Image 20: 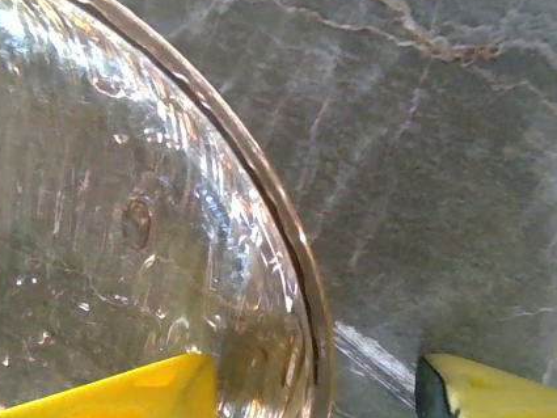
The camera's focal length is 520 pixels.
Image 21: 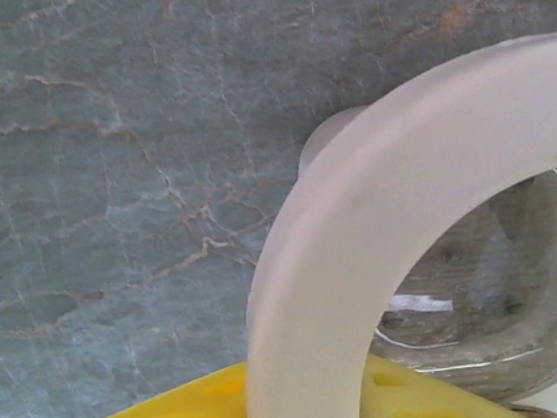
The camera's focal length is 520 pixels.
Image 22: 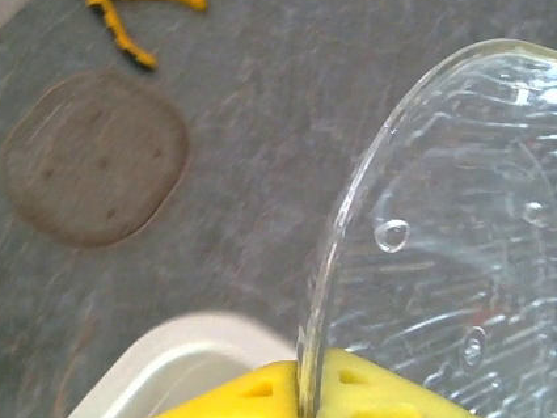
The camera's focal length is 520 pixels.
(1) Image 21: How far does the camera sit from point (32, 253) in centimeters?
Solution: Approx. 24.0 centimetres
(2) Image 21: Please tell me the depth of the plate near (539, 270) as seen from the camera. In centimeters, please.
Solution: Approx. 24.0 centimetres
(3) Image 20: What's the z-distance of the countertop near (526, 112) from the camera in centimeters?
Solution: Approx. 7.3 centimetres
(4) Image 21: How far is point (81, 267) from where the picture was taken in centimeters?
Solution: Approx. 24.3 centimetres
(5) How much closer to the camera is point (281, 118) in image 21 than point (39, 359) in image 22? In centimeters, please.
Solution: 16.6 centimetres
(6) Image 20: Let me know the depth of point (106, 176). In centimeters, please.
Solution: Approx. 8.9 centimetres
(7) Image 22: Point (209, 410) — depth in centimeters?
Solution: Approx. 7.3 centimetres
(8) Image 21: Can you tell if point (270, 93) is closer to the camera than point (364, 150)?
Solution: No
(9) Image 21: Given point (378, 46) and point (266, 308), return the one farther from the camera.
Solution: Point (378, 46)
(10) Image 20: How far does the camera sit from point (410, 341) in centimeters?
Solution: Approx. 9.0 centimetres
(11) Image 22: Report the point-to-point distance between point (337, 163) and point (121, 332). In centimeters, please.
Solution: Approx. 21.4 centimetres
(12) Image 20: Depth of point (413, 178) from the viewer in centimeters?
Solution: Approx. 7.9 centimetres
